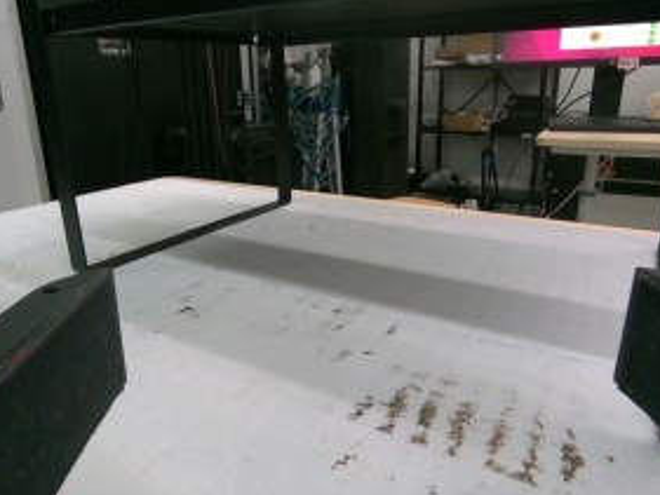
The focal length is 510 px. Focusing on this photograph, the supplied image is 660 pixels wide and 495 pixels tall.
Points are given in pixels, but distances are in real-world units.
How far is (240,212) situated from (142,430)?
0.267m

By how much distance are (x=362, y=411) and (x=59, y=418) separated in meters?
0.122

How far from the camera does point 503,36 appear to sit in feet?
4.746

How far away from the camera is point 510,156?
2.751 m

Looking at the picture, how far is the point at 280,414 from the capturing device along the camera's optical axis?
6.86 inches

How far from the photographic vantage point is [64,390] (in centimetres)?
7.0

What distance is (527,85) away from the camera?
2803 mm

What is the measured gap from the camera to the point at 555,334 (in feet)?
0.737

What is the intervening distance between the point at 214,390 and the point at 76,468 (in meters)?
0.052

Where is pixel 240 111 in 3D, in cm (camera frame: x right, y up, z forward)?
(-38.7, 58.9, 221.2)

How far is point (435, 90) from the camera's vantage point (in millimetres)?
3172

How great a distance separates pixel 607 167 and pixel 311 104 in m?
1.209

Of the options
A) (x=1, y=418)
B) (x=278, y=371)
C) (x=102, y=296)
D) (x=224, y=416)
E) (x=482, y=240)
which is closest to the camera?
(x=1, y=418)

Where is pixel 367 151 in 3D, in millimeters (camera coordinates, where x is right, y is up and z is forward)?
(179, 462, 2467)

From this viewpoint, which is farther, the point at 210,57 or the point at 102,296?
the point at 210,57

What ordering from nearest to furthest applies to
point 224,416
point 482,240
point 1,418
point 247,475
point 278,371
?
point 1,418 → point 247,475 → point 224,416 → point 278,371 → point 482,240

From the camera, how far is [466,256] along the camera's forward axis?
320 millimetres

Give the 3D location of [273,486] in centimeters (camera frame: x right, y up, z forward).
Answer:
(-1.6, -6.8, 14.3)

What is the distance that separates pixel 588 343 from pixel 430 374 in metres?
0.074

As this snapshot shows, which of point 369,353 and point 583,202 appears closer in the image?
point 369,353

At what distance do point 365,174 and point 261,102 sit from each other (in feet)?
1.964

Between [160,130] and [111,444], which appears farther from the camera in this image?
[160,130]

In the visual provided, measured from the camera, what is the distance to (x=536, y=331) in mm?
227
